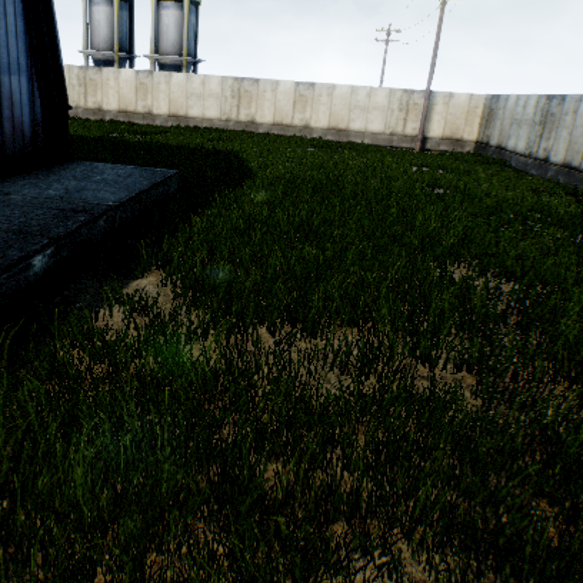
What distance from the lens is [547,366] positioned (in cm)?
569

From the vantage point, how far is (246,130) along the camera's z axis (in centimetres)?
2928

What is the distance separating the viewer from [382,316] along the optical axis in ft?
21.1

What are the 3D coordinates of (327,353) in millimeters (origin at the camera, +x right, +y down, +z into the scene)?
(372, 653, 5320)

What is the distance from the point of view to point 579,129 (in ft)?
61.6

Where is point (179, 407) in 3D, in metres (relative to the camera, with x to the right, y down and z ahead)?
(-0.95, 0.94, 3.87)

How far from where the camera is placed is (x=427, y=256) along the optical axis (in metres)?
8.42

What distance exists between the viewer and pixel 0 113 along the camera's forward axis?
9.22 m

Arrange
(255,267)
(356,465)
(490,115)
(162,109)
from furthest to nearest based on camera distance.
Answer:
1. (162,109)
2. (490,115)
3. (255,267)
4. (356,465)

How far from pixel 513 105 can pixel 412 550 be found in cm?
2662

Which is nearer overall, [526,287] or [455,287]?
[455,287]

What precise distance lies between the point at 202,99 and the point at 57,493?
30083 mm

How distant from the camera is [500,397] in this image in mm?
4843

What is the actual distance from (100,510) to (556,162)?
2239 cm

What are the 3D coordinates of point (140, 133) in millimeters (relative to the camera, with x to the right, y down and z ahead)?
(-8588, -8977, 24179)

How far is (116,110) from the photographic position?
1170 inches

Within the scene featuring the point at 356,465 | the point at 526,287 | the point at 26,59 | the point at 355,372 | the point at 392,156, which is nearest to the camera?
the point at 356,465

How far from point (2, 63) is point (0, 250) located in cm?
612

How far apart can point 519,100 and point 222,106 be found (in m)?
17.5

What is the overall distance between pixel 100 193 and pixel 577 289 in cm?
871

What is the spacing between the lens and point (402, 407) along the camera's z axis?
466 centimetres

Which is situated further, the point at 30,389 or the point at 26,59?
the point at 26,59
